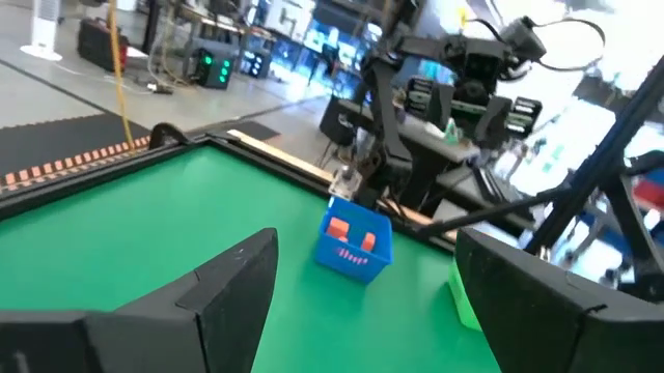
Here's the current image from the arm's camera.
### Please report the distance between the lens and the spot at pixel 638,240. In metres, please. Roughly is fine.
0.65

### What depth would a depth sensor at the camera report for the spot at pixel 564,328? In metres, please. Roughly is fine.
0.06

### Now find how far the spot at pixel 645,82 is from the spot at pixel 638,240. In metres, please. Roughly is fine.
0.31

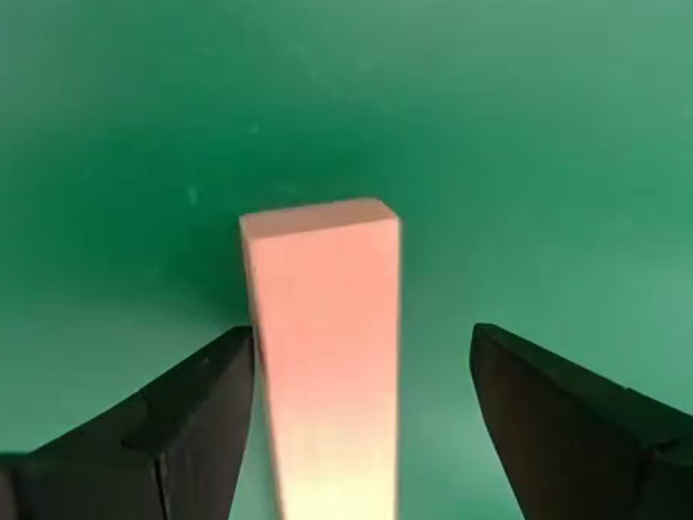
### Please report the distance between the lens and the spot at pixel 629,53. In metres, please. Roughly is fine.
0.11

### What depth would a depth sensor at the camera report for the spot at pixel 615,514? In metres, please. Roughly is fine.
0.06

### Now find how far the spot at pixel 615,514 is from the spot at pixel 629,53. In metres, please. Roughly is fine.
0.09

